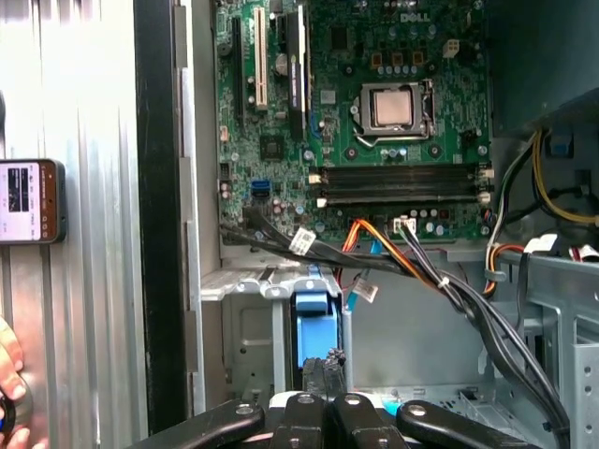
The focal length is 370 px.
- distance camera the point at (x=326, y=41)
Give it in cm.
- 33.3 cm
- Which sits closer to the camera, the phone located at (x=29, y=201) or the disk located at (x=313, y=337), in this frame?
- the disk
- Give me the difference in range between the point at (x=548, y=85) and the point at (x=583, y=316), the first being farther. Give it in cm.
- 3.7 cm
